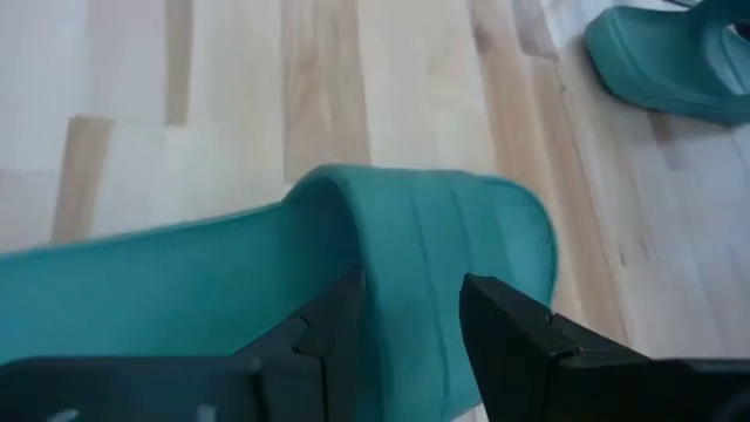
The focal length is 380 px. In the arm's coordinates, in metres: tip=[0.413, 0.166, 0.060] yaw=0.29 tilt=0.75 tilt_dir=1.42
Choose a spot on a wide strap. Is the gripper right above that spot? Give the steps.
Wide strap: at (428, 236)
Where the gripper would land: (395, 282)
Offset right in the image ≈ 0.014 m
Offset up in the image ≈ 0.017 m
Image right, in the arm's axes = (cos(yaw), sin(yaw)) = (cos(0.29), sin(0.29)) = (0.958, 0.286)
Image up, in the arm's axes = (-sin(yaw), cos(yaw)) = (-0.286, 0.958)
Move = offset right · image right + offset up · image up = 0.014 · (0.958, 0.286) + 0.017 · (-0.286, 0.958) = (0.009, 0.020) m
Target = tip + move = (0.413, 0.166) + (0.009, 0.020) = (0.422, 0.186) m
Distance to move = √(0.009² + 0.020²) = 0.022 m
Lined up (within 0.02 m)? 0.022 ≥ 0.02, so no
